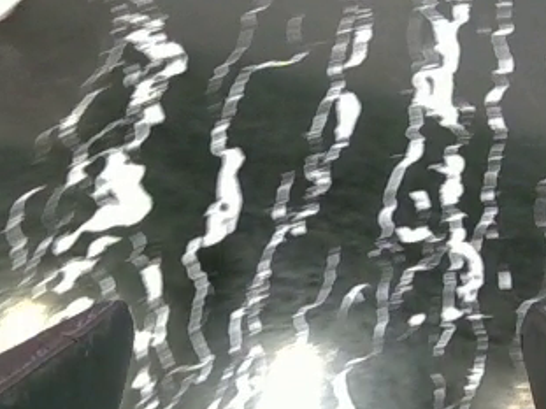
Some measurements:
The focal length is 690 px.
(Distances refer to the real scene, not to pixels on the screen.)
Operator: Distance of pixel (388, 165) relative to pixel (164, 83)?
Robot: Close to 13.0 centimeters.
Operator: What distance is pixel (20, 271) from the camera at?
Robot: About 35.0 centimeters.
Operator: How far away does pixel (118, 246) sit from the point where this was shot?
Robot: 35.8 centimeters.
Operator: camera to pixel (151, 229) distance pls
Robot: I'd say 36.2 centimeters.
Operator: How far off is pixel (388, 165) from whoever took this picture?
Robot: It's roughly 38.6 centimeters from the lens.
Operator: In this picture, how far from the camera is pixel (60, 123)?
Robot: Depth: 36.2 centimeters.
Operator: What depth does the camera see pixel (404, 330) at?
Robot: About 37.5 centimeters from the camera.
